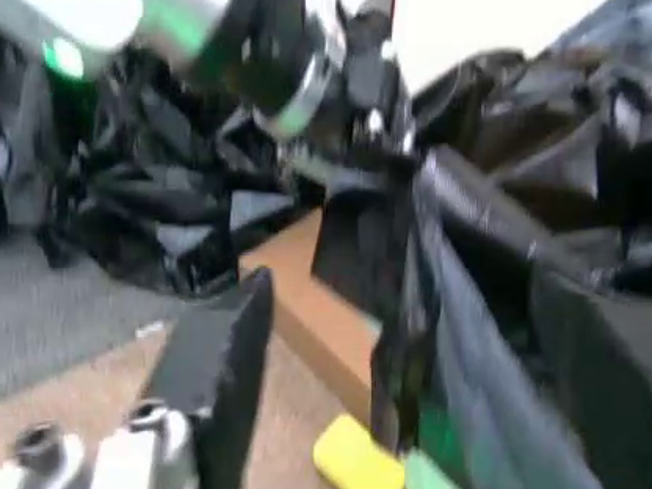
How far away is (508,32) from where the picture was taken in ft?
2.046

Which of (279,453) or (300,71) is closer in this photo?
(300,71)

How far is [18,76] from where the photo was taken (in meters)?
0.762

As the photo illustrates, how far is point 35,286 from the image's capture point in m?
0.796

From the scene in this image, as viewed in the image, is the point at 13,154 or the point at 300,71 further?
the point at 13,154

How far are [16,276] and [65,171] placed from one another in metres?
0.146

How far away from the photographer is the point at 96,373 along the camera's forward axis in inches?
27.36

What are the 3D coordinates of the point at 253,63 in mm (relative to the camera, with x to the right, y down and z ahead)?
(-35, -64, 249)

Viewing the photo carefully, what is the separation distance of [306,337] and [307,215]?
0.207m

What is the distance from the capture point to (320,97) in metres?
0.267

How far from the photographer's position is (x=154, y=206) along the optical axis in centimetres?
81.5

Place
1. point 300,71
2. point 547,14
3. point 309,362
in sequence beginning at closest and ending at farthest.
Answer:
1. point 300,71
2. point 547,14
3. point 309,362

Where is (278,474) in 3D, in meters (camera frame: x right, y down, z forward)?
(-0.059, 0.213, 0.616)

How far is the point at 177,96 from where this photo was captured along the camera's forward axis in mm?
814

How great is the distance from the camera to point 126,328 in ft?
2.478

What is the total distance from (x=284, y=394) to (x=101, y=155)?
0.399 m

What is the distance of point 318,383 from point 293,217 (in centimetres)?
22.7

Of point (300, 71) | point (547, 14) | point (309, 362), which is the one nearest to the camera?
point (300, 71)

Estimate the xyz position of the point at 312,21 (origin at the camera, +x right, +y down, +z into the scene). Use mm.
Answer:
(-7, -85, 265)

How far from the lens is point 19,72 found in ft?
2.500

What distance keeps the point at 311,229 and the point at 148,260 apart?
26.1 centimetres

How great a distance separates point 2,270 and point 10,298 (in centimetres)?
5.9

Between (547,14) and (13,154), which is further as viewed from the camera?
(13,154)
